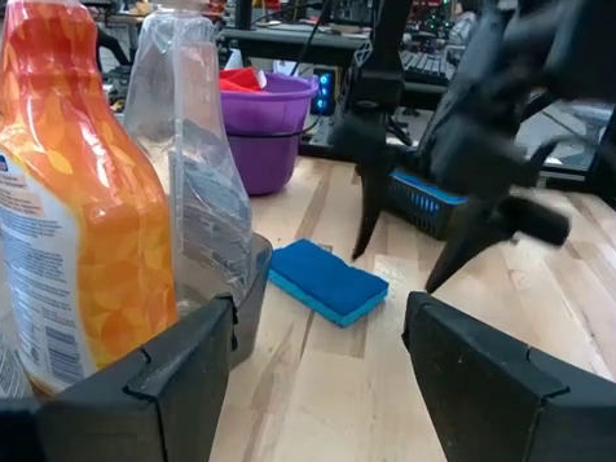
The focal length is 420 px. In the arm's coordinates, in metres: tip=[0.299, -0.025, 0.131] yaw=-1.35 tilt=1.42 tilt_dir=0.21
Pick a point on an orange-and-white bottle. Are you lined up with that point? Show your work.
Orange-and-white bottle: pixel (75, 221)
Where the gripper would land if lowered vertically: below the picture
Offset right in the picture ≈ -0.104 m
Offset up in the picture ≈ 0.082 m
Picture right, in the arm's axes = (cos(yaw), sin(yaw)) = (cos(-1.35), sin(-1.35)) = (0.219, -0.976)
Picture up, in the arm's axes = (-sin(yaw), cos(yaw)) = (0.976, 0.219)
Move = offset right * picture right + offset up * picture up = -0.104 * (0.219, -0.976) + 0.082 * (0.976, 0.219) = (0.057, 0.119) m
Goal = tip + move = (0.299, -0.025) + (0.057, 0.119) = (0.356, 0.094) m
Length of the move = sqrt(0.057^2 + 0.119^2) = 0.132 m
Lined up (within 0.02 m)? 0.132 >= 0.02, so no
